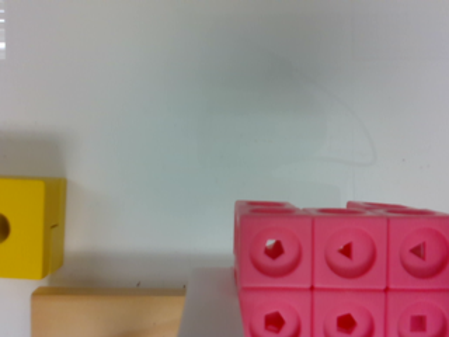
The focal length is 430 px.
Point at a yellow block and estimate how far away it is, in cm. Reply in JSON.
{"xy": [31, 201], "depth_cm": 21.6}
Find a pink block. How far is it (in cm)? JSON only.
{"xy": [359, 309], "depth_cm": 10.7}
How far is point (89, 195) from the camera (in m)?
0.244
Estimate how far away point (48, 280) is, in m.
0.245
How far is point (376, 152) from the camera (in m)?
0.246
